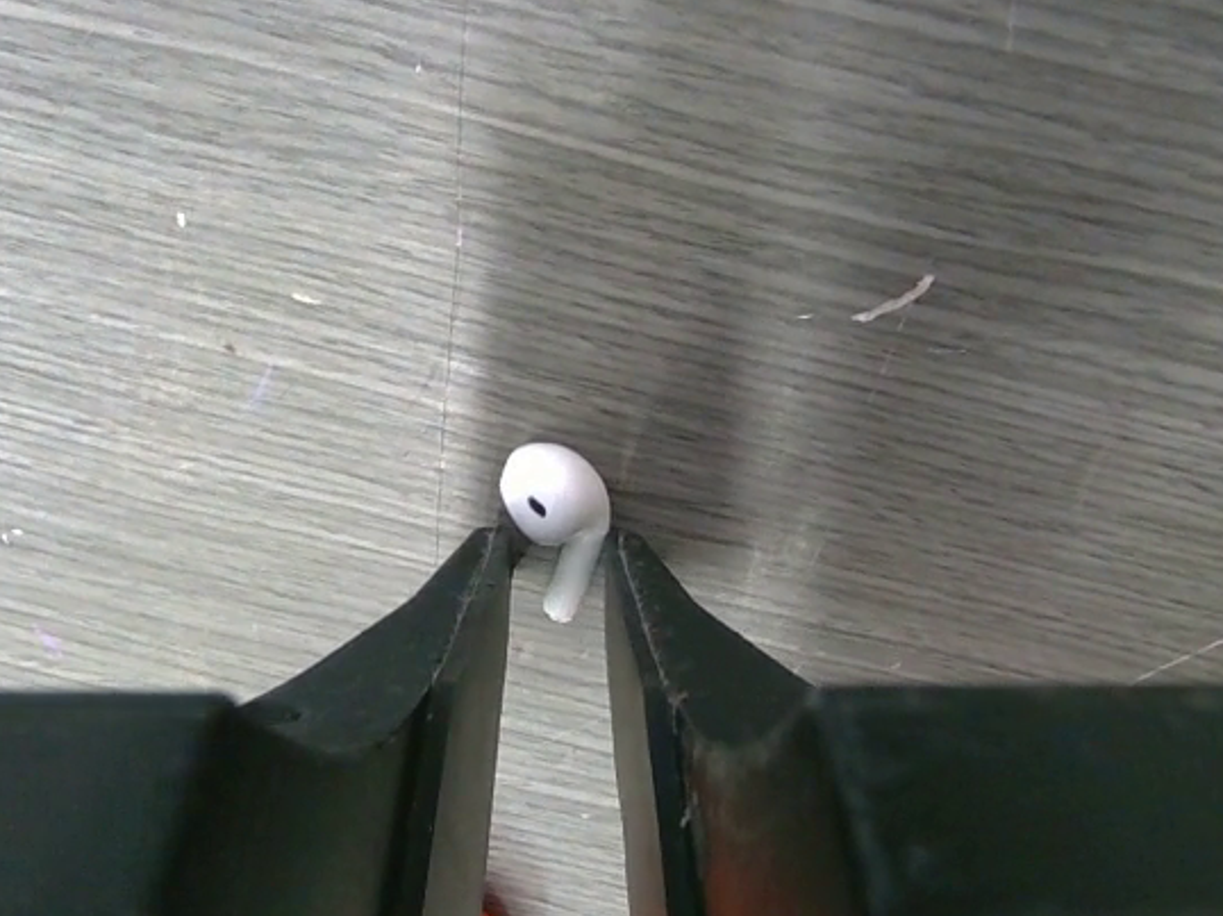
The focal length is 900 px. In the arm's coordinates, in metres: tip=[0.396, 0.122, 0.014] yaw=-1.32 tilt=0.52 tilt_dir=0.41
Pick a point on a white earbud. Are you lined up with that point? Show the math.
White earbud: at (558, 501)
Spot straight below the gripper: (554, 549)
Gap right in the image ~ 0.002 m
Gap up in the image ~ 0.010 m
Image right, in the arm's axes = (cos(yaw), sin(yaw)) = (cos(-1.32), sin(-1.32)) = (0.248, -0.969)
Image up, in the arm's axes = (-sin(yaw), cos(yaw)) = (0.969, 0.248)
Move = gap right * image right + gap up * image up = 0.002 * (0.248, -0.969) + 0.010 * (0.969, 0.248) = (0.010, 0.001) m
Target = tip + move = (0.396, 0.122) + (0.010, 0.001) = (0.406, 0.123) m
Distance to move = sqrt(0.010**2 + 0.001**2) = 0.010 m
Lined up (within 0.02 m)? 0.010 < 0.02, so yes
